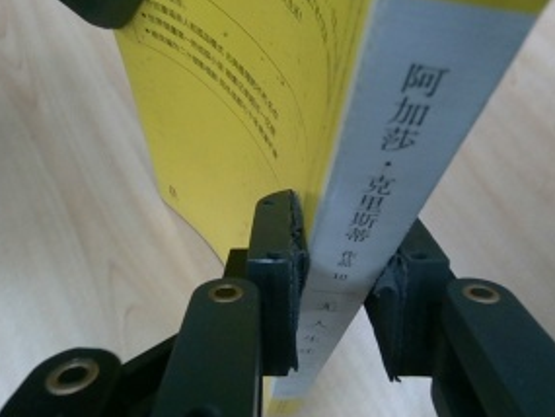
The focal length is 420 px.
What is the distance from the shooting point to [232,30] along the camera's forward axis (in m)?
0.125

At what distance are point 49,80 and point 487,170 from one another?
0.310 m

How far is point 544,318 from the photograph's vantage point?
220 millimetres

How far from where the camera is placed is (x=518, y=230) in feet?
0.782

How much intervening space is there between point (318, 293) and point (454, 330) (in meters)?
0.028

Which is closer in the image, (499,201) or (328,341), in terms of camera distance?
(328,341)

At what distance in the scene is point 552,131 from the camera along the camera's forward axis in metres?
0.260

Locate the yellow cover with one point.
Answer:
(242,90)

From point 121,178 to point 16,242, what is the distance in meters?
0.073

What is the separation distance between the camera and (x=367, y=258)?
0.248 ft

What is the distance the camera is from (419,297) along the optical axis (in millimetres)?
75

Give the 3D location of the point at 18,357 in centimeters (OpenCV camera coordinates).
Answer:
(-14.2, 8.2, 23.8)

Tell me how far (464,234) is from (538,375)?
0.204 m

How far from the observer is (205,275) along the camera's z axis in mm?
246

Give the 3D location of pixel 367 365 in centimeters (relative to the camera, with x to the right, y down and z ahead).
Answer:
(4.7, 8.1, 22.0)

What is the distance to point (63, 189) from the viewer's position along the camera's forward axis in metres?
0.276

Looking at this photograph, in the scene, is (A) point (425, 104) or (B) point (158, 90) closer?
(A) point (425, 104)

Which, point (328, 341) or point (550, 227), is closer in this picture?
point (328, 341)
